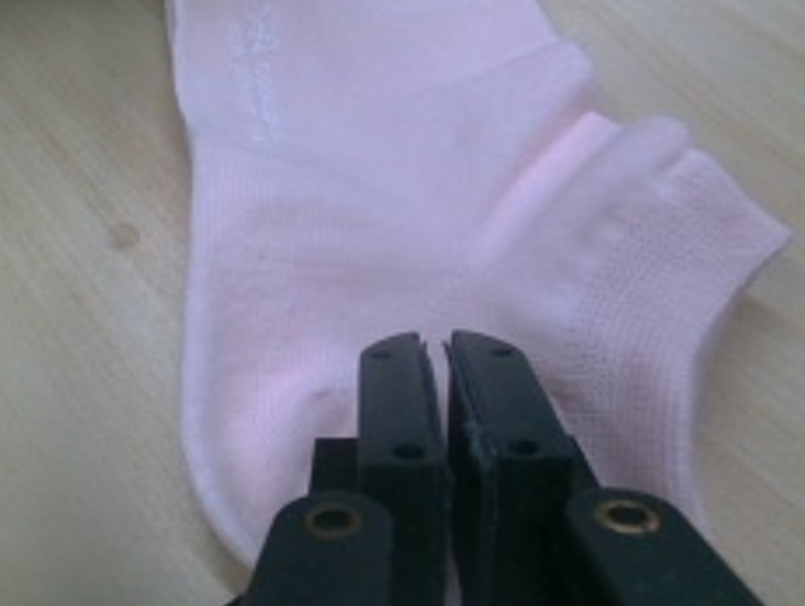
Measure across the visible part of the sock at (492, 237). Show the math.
True size ≈ 9.9 cm
Endpoints: (195, 247), (782, 228)
Apparent size = √((782 − 195)² + (247 − 228)²) = 587 px
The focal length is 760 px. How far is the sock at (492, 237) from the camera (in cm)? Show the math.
Distance from the camera = focal length × true size ÷ apparent size = 760 × 9.9 ÷ 587 = 12.8 cm
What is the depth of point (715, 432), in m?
0.114
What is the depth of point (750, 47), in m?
0.166
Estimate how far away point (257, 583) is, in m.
0.062
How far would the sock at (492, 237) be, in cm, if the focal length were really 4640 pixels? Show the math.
Distance from the camera = focal length × true size ÷ apparent size = 4640 × 9.9 ÷ 587 = 78.3 cm
